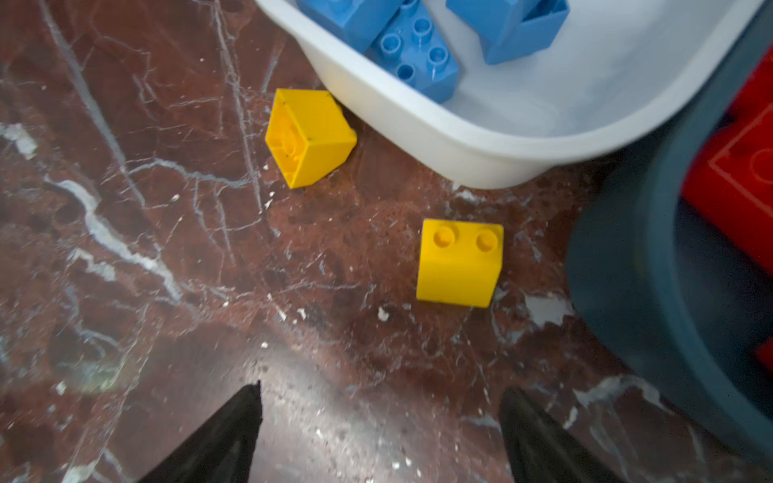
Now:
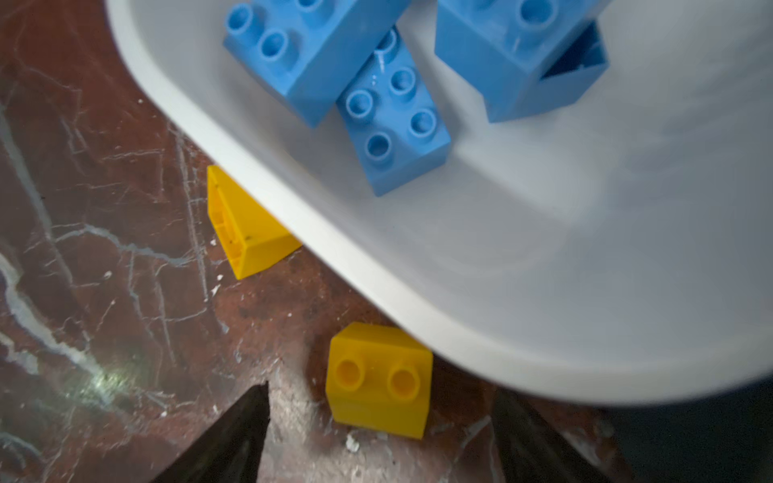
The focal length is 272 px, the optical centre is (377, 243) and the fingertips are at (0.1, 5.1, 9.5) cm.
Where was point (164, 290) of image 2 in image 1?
[224, 206]
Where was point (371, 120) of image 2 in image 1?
[398, 56]
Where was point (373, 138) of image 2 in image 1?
[401, 67]
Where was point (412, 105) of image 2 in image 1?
[428, 46]
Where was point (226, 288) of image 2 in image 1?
[277, 202]
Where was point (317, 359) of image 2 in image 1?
[354, 252]
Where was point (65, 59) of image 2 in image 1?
[135, 28]
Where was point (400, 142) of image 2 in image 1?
[420, 72]
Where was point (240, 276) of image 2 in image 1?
[292, 186]
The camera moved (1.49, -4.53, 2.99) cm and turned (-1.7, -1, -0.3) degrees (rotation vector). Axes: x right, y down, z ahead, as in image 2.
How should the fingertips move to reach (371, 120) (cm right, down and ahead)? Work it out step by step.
Match in image 1: (398, 56)
Lens distortion: small, but non-square pixels can throw off triangulation
Estimated depth ≈ 9.5 cm
Right of the camera ≈ -0.2 cm
Down from the camera ≈ -4.0 cm
Offset = (right, down, depth) - fingertips = (-0.2, -4.0, 9.5) - (0.1, 5.1, 9.5) = (-0.3, -9.1, 0.0) cm
Between the fingers? no
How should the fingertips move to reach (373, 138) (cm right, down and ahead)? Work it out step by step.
Match in image 1: (401, 67)
Lens distortion: small, but non-square pixels can throw off triangulation
Estimated depth ≈ 9.1 cm
Right of the camera ≈ -0.1 cm
Down from the camera ≈ -3.3 cm
Offset = (right, down, depth) - fingertips = (-0.1, -3.3, 9.1) - (0.1, 5.1, 9.5) = (-0.2, -8.4, -0.4) cm
Between the fingers? no
